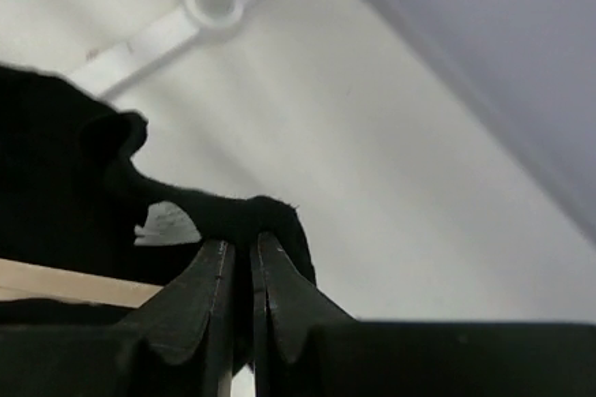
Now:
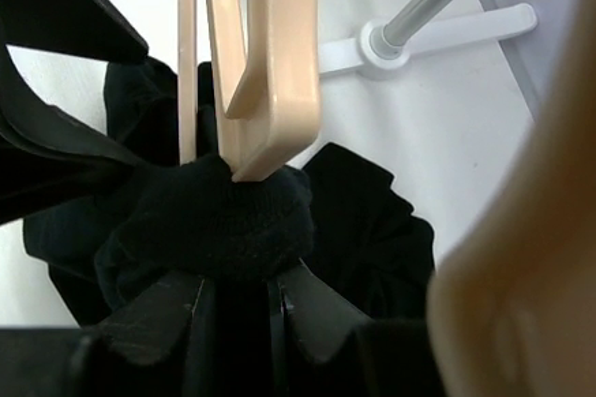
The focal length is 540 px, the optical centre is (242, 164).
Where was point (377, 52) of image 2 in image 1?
[208, 14]
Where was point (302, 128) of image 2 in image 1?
moved
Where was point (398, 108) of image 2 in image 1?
[254, 63]
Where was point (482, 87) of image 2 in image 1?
[327, 11]
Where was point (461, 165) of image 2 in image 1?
[337, 96]
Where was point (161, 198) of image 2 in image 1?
moved
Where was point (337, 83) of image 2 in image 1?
[181, 61]
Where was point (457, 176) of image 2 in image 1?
[337, 109]
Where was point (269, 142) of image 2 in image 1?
moved
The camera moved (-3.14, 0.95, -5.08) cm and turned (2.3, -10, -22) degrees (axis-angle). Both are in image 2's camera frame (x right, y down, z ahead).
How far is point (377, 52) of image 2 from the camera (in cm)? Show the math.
Match in image 1: (208, 14)
Lens distortion: small
Corrected for the turn = (208, 14) rotated by (-2.3, 10, 22) degrees = (355, 51)
Disparity in x = 355 − 377 = -22 px
Pixels from centre = 355 − 242 = 113 px
Depth = (focal length × move right − pixels from centre × move ahead) / disparity = (540 × (-3.14) − 113 × (-5.08)) / (-22) = (-1695.6 − (-574.04)) / (-22) = -1121.56 / (-22) = 51.0 cm
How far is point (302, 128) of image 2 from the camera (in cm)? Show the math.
Match in image 1: it moved, so can't triangulate
Depth by eye ≈ 7.2 cm
